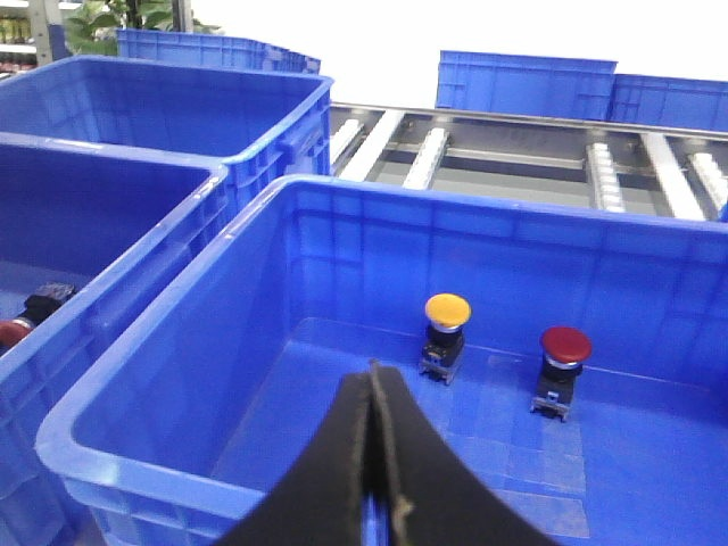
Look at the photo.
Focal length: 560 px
For the log: distance between the spot at (109, 121) and the spot at (297, 499) in mm? Digits only.
979
I'd like the distance from the camera to the spot at (297, 499). [mm] Digits only.
71
I need to know which is nearer the camera, the spot at (725, 496) or the spot at (506, 109).
spot at (725, 496)
Is the camera more than 500mm away from the spot at (109, 121)? Reply YES or NO.
YES
Which is farther out, the spot at (253, 487) or the spot at (575, 76)?
spot at (575, 76)
